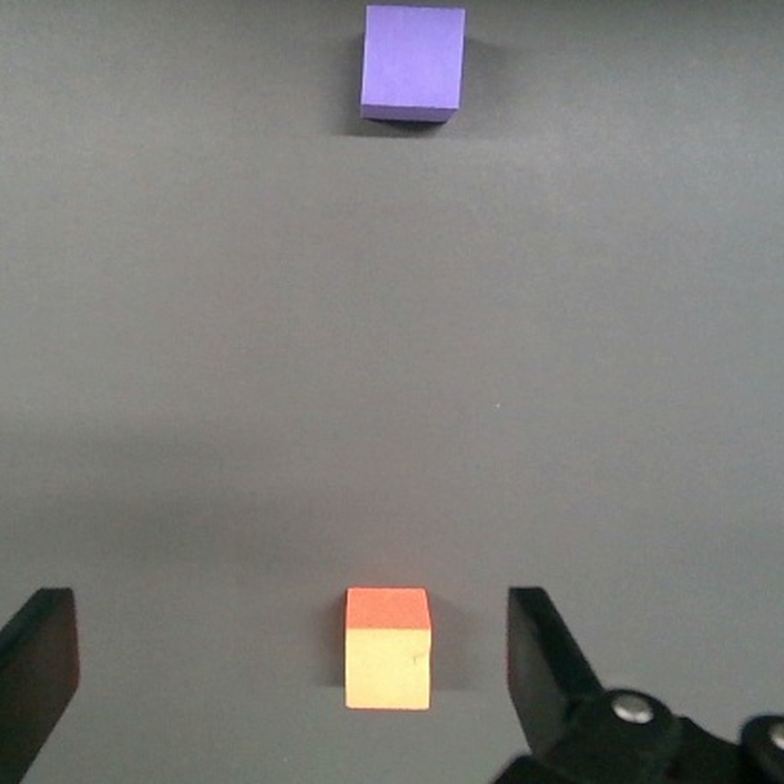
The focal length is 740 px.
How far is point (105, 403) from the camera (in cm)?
56.3
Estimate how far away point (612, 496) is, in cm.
55.8
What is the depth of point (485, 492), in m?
0.561
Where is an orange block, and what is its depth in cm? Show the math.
Position in the image: (386, 617)
Opposite edges: (388, 589), (388, 709)
Apparent size = 709 - 589 = 120 px
Real size ≈ 8.4 cm
Depth = focal length × real size / apparent size = 740 × 8.4 / 120 = 51.8 cm
